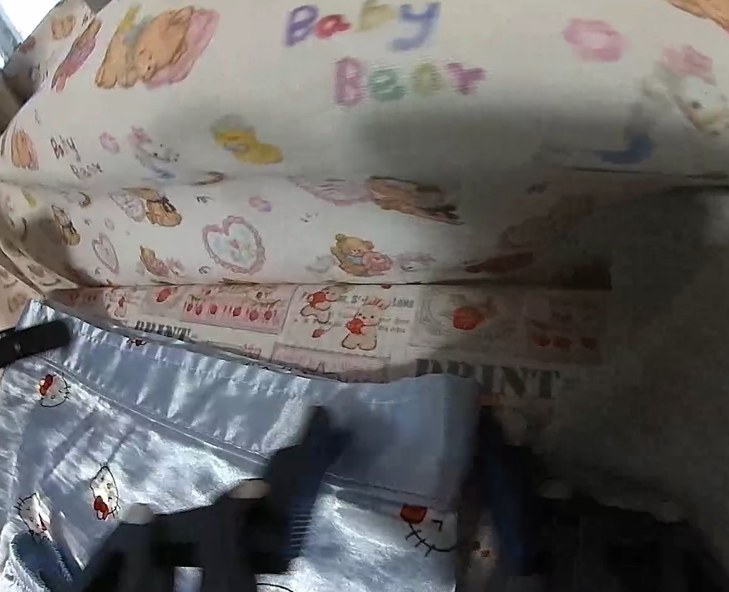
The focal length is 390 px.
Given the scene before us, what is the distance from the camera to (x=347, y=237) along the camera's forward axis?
0.13 meters

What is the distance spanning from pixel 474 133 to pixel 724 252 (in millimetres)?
68

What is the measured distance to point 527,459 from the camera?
0.275 ft

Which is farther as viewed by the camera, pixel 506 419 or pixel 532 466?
pixel 506 419

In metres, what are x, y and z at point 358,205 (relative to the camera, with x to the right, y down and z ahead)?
(-0.002, -0.028, 0.118)

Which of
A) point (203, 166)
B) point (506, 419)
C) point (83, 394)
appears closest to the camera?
point (203, 166)

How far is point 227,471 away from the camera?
5.17 inches

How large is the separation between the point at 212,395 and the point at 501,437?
11.7cm

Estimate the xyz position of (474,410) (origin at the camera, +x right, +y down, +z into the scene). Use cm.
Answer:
(3.3, 3.4, 10.8)

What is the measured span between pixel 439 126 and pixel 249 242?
0.11 metres

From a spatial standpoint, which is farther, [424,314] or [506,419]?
[424,314]

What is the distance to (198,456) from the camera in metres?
0.14

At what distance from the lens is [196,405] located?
151 millimetres

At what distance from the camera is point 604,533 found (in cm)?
5.5

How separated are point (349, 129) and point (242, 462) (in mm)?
120

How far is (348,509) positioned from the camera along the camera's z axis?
0.11 m

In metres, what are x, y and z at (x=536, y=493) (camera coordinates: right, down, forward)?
(0.038, 0.044, 0.072)

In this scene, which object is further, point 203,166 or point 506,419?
point 506,419

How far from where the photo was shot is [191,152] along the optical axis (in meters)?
0.09

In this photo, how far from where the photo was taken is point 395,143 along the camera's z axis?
7.2 cm

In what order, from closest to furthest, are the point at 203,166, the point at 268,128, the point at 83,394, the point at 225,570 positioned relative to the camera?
the point at 225,570, the point at 268,128, the point at 203,166, the point at 83,394

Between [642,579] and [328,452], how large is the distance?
0.283 feet

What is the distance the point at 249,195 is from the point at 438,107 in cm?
8.8
